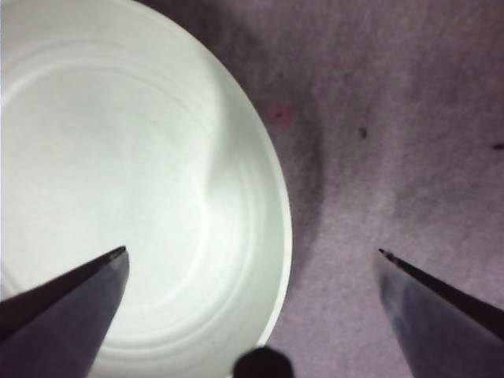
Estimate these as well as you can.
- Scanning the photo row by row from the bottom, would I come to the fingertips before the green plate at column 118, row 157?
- Yes
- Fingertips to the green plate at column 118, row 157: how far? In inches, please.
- Approximately 4 in
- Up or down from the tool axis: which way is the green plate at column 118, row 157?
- Up
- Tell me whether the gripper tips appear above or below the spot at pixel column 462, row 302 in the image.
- Above
